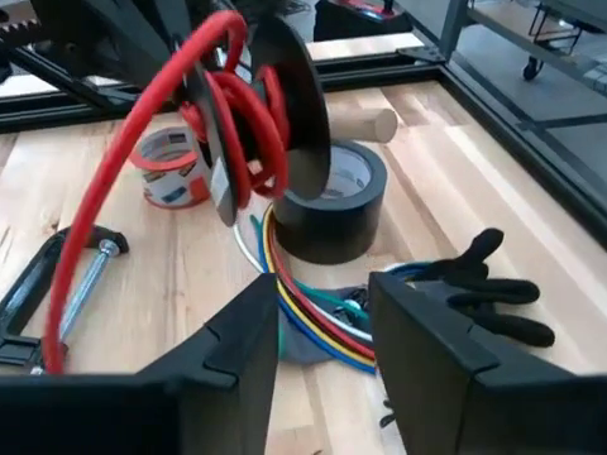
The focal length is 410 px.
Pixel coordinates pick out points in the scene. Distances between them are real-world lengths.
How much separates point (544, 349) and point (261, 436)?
335 millimetres

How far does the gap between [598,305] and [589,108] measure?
7.661 ft

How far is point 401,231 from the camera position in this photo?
43.1cm

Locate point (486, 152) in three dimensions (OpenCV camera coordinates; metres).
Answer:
(0.231, -0.096, 0.530)

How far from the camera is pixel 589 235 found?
430 mm

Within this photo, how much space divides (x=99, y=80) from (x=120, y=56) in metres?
0.563

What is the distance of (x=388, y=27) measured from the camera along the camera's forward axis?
1.880 metres

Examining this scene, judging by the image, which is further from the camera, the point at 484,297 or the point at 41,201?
the point at 41,201

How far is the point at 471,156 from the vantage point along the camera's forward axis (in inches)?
20.60

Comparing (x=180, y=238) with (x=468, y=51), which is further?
(x=468, y=51)

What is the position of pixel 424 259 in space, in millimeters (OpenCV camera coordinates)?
(117, 31, 405)

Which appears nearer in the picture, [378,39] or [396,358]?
[396,358]

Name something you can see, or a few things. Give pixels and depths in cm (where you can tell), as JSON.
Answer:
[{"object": "black tape roll", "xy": [328, 190]}, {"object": "black glove", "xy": [487, 296], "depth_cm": 34.1}, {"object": "orange-red tape roll", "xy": [166, 178], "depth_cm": 42.1}, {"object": "red cord", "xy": [98, 192]}]

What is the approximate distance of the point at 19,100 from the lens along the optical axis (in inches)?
22.82

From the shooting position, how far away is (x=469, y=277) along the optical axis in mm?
349

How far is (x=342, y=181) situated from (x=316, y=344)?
0.146 m

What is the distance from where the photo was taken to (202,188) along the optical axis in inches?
17.42

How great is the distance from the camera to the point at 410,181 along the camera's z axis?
487 millimetres
